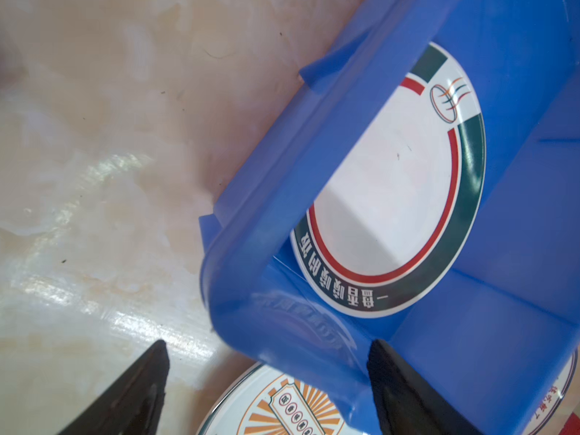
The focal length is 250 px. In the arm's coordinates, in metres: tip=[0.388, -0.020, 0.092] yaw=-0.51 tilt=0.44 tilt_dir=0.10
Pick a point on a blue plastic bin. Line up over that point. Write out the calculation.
Blue plastic bin: at (490, 336)
Spot straight below the gripper: (267, 352)
Gap right in the image ≈ 0.194 m
Gap up in the image ≈ -0.061 m (measured in the arm's xy plane; from this camera angle, the point appears above the landing spot)
Image right, in the arm's axes = (cos(yaw), sin(yaw)) = (cos(-0.51), sin(-0.51)) = (0.873, -0.488)
Image up, in the arm's axes = (-sin(yaw), cos(yaw)) = (0.488, 0.873)
Move = gap right × image right + gap up × image up = 0.194 × (0.873, -0.488) + (-0.061) × (0.488, 0.873) = (0.140, -0.148) m
Target = tip + move = (0.388, -0.020) + (0.140, -0.148) = (0.528, -0.168) m
Length of the move = √(0.140² + (-0.148)²) = 0.204 m
Lined up already (within 0.02 m)? 0.204 ≥ 0.02, so no
